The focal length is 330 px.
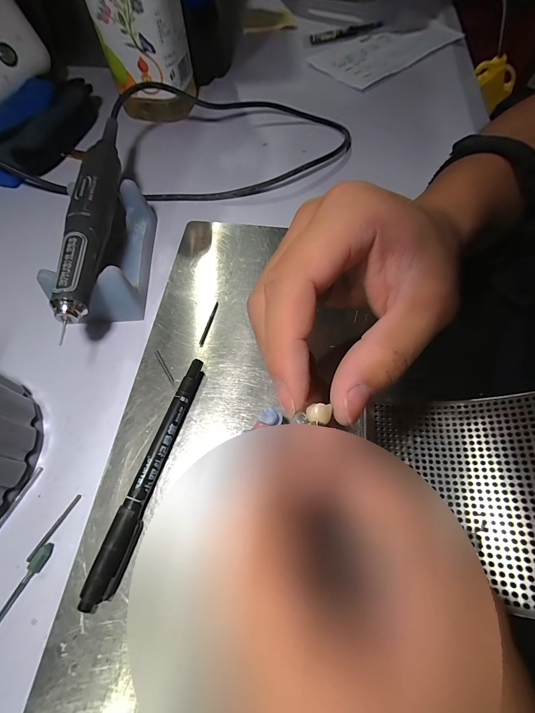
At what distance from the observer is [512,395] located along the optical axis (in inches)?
6.96

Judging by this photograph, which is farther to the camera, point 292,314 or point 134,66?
point 134,66

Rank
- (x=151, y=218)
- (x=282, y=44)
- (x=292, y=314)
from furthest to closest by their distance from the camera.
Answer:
1. (x=282, y=44)
2. (x=151, y=218)
3. (x=292, y=314)

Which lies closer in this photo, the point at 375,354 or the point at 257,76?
the point at 375,354

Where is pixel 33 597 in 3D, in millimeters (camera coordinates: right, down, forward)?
(-118, 122, 168)

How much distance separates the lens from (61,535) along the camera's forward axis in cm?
18.1

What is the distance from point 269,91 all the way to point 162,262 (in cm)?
30.1

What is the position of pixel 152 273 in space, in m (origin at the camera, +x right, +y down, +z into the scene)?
(-0.093, -0.067, 0.268)

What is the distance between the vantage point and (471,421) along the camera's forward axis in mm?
183

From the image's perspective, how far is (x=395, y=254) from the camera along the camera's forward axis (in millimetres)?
136

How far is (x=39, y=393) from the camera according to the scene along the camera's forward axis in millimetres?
219

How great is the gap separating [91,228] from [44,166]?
0.178 m

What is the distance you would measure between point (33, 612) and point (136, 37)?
0.443 meters

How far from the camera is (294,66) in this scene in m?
0.442

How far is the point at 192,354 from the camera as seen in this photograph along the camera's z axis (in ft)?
0.751

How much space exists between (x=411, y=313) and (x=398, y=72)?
1.526 ft

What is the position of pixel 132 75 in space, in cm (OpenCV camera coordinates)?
(-13.5, -28.1, 33.3)

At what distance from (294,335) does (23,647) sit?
19.8 centimetres

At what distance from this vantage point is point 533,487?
15.7 centimetres

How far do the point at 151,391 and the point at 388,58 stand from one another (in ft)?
1.741

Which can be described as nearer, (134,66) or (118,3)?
(118,3)

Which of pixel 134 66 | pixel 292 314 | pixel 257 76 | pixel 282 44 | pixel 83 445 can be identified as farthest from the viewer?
pixel 282 44

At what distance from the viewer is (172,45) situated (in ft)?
1.049
